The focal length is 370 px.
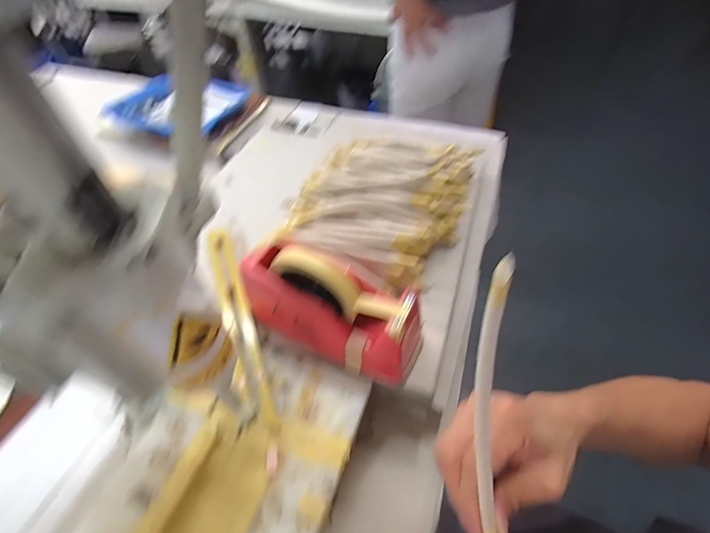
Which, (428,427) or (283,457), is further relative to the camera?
(428,427)

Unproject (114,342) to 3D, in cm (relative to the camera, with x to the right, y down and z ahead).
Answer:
(-12.4, 3.9, 19.0)

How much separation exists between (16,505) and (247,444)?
0.277 metres

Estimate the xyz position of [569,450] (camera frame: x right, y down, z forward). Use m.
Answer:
(0.152, 0.130, 0.261)

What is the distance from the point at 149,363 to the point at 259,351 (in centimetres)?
21.0

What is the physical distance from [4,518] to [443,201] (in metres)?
0.620

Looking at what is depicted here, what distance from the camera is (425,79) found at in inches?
36.93

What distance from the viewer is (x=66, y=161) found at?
0.138 metres

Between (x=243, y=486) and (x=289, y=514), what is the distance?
0.051 metres

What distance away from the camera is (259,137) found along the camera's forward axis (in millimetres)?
736

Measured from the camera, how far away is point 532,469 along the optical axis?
0.255 meters

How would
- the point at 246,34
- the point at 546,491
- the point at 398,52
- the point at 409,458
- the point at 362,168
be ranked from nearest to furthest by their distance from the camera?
the point at 546,491 → the point at 409,458 → the point at 362,168 → the point at 398,52 → the point at 246,34

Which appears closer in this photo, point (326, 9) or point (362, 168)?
point (362, 168)

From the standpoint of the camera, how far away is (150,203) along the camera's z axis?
0.184 m

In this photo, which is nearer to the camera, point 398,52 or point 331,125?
point 331,125

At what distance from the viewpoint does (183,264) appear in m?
0.201

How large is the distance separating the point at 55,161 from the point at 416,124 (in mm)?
775

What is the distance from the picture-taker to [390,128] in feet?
2.705

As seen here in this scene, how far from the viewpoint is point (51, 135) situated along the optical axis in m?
0.131

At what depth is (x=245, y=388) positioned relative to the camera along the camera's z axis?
39.4 cm

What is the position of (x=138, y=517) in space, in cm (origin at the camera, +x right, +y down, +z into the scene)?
(-19.1, 22.2, 32.5)

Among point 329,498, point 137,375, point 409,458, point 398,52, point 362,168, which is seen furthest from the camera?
point 398,52

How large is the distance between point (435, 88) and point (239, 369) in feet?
2.845
